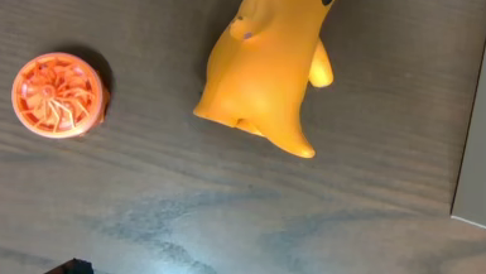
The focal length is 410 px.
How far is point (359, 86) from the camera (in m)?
0.29
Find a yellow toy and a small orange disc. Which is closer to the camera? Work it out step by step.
Yellow toy: pixel (269, 54), depth ≈ 22.0 cm
Small orange disc: pixel (58, 89), depth ≈ 24.5 cm
Compare the depths: 22.0 < 24.5
Closer to the camera: yellow toy
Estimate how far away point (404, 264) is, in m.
0.30
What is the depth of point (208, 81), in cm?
23.2
